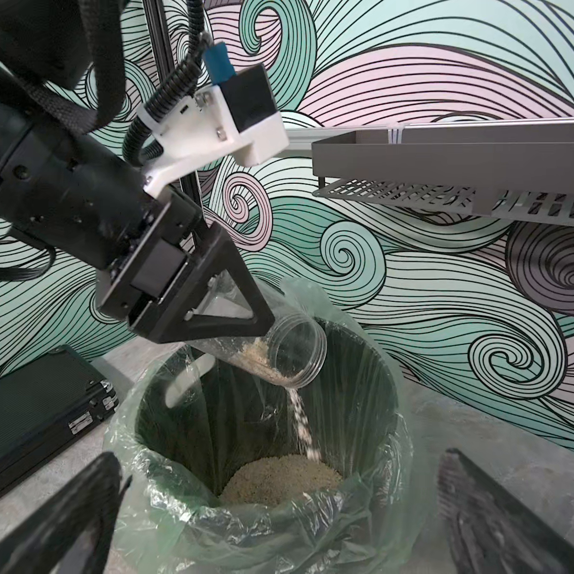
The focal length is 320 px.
[request] If the hand keeps moving straight where it points, how far until the fingertips are level with the thin stream at <301, 422>? Round it. Use a full sentence.
[reply] The remaining forward travel before the fingers are even with the thin stream at <301, 422> is 22 centimetres.
[request] Must the end effector translate rightward to align with the thin stream at <301, 422>? Answer yes or no.
[reply] yes
